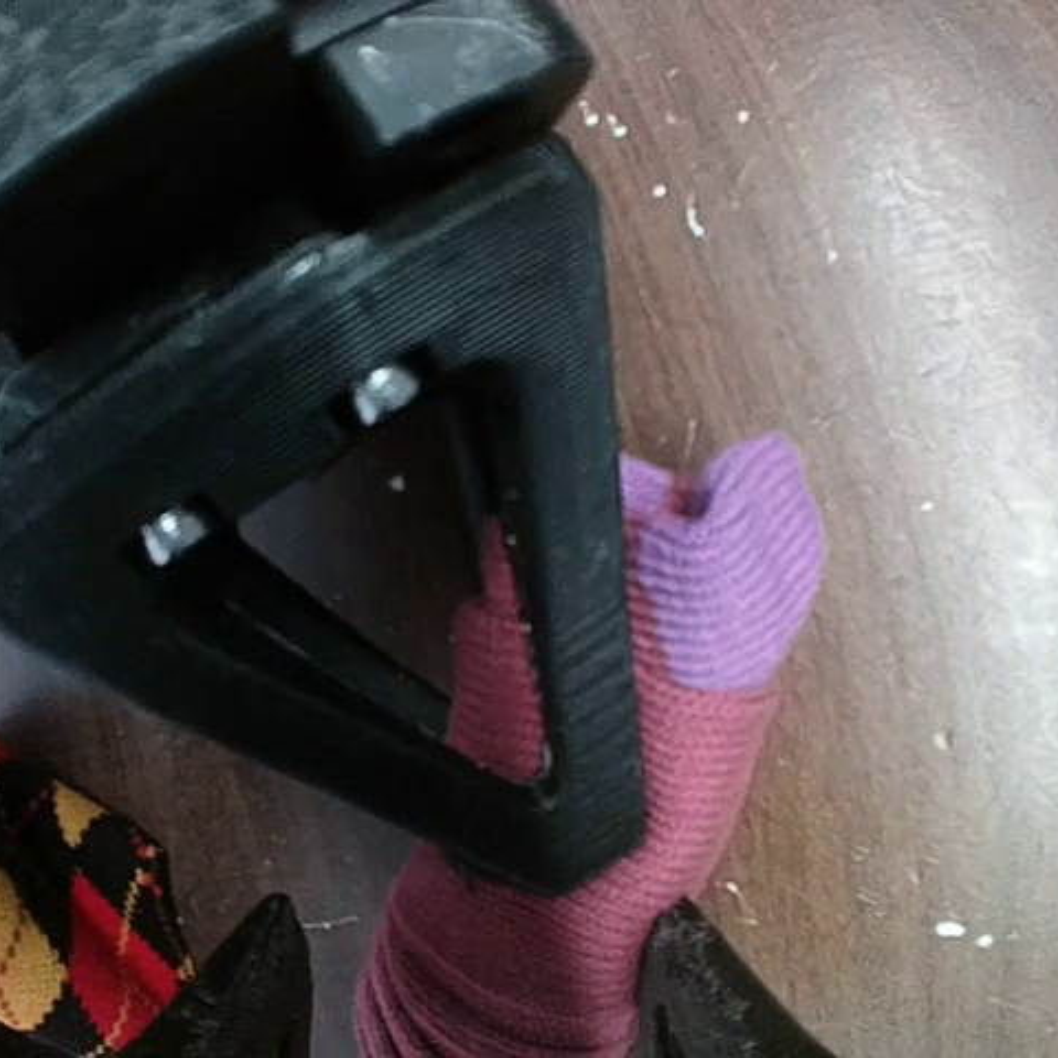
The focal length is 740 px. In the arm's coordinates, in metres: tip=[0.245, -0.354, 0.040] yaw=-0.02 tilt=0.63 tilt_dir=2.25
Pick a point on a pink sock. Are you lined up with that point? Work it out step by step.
Pink sock: pixel (481, 970)
Going straight down, the gripper lands at: (472, 936)
Offset right in the picture: about 0.002 m
Offset up in the picture: about -0.004 m
Picture right, in the arm's axes = (cos(yaw), sin(yaw)) = (cos(-0.02), sin(-0.02)) = (1.000, -0.020)
Picture up, in the arm's axes = (-sin(yaw), cos(yaw)) = (0.020, 1.000)
Move = offset right * picture right + offset up * picture up = 0.002 * (1.000, -0.020) + (-0.004) * (0.020, 1.000) = (0.002, -0.004) m
Target = tip + move = (0.245, -0.354) + (0.002, -0.004) = (0.247, -0.358) m
Length of the move = sqrt(0.002^2 + (-0.004)^2) = 0.004 m
Lined up (within 0.02 m)? 0.004 < 0.02, so yes
